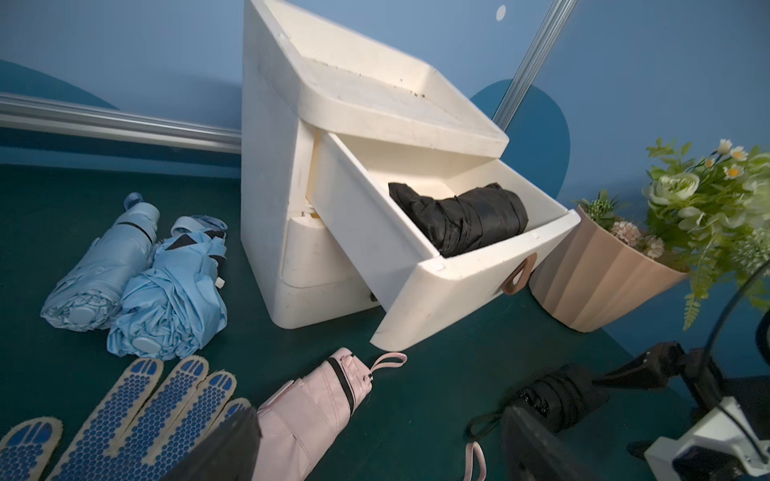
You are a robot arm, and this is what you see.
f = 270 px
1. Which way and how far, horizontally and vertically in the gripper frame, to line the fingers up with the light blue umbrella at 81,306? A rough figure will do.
10 in to the left and 2 in down.
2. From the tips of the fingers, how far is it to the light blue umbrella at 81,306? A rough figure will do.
12 in.
